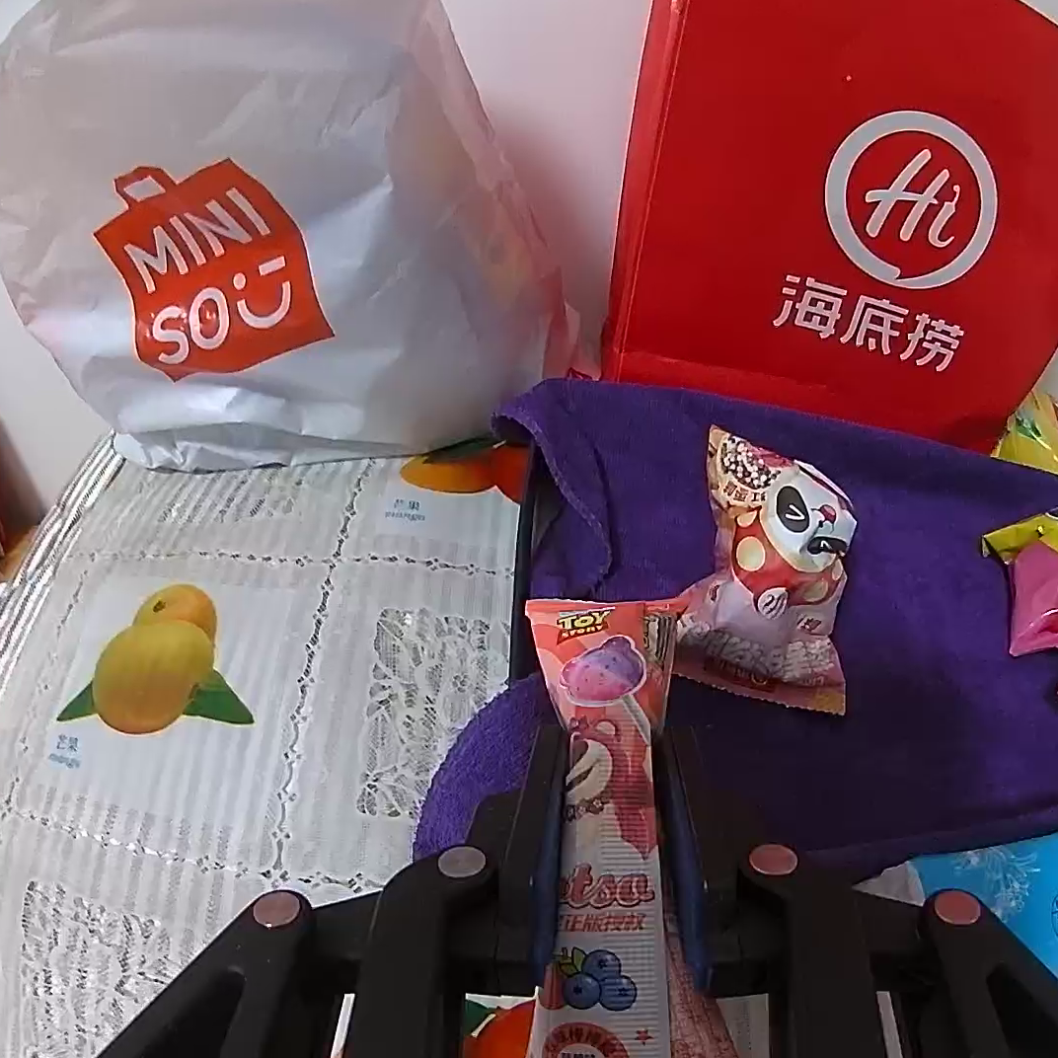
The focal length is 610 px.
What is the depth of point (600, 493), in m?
0.242
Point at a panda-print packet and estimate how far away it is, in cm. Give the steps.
Location: (757, 624)
Edge pixels: (754, 697), (796, 461)
Apparent size = sqrt((796 - 754)^2 + (697 - 461)^2) = 240 px
Real size ≈ 8.0 cm
Distance = focal length * real size / apparent size = 610 * 8.0 / 240 = 20.3 cm
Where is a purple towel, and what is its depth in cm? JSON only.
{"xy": [954, 744], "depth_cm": 20.4}
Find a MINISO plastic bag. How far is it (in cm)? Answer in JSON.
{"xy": [258, 219], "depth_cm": 15.0}
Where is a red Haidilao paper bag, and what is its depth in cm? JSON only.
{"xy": [882, 175], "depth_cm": 18.5}
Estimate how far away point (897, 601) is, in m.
0.247
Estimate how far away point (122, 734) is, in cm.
15.5
